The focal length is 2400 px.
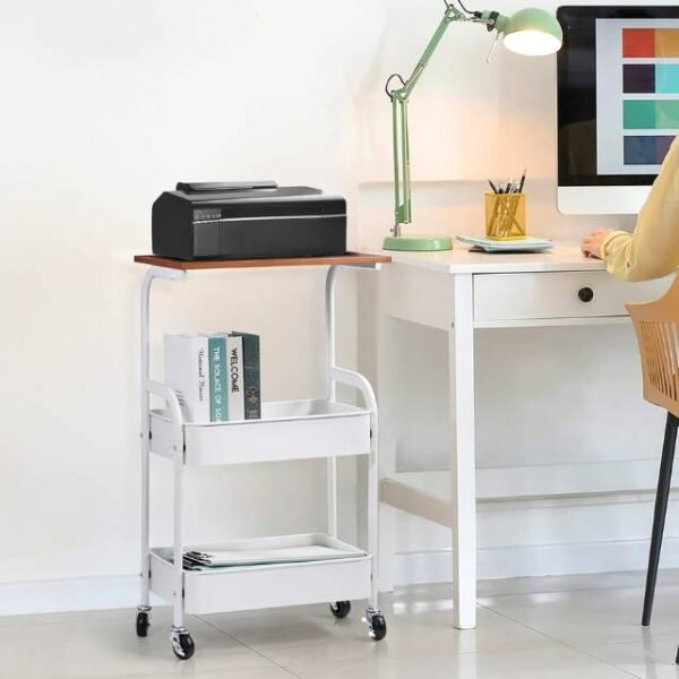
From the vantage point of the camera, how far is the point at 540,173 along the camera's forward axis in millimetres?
5857

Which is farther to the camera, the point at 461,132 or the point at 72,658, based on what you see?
the point at 461,132

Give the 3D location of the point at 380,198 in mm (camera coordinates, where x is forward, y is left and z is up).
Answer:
(5745, -99, 338)

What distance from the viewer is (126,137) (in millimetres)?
5396

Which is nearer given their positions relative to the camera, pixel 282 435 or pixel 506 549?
pixel 282 435

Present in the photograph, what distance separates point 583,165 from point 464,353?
731 millimetres

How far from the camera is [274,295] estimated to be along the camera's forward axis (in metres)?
5.62

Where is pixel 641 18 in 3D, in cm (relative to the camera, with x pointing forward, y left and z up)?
(555, -70, 74)

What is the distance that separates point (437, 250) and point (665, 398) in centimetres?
77

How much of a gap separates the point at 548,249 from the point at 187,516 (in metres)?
1.05

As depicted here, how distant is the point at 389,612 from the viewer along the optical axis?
211 inches

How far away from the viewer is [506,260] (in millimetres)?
5075

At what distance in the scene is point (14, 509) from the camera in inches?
212

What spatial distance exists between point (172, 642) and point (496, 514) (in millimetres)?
1321

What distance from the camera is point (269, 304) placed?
5.62m

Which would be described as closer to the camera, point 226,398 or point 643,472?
point 226,398

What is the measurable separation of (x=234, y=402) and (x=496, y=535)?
4.26 feet

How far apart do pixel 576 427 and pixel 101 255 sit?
134 centimetres

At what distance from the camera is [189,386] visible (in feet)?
15.8

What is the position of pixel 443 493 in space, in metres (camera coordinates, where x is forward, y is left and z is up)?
(5.62, -0.24, -0.36)

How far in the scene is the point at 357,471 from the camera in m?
5.79
